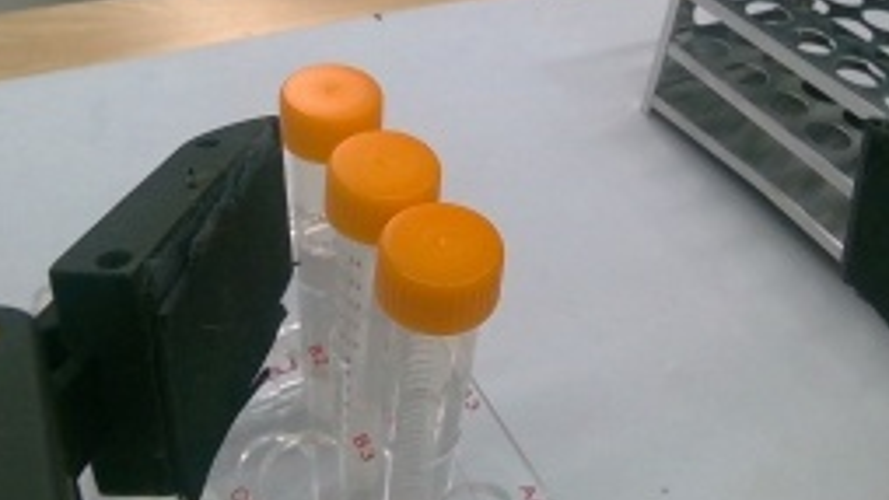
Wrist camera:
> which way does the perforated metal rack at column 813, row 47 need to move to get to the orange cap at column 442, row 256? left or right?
Left.
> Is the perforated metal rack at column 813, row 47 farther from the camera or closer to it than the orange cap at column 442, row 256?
Farther.
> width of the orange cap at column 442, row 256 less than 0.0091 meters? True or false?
False.
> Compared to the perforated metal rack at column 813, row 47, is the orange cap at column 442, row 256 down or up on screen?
Down.
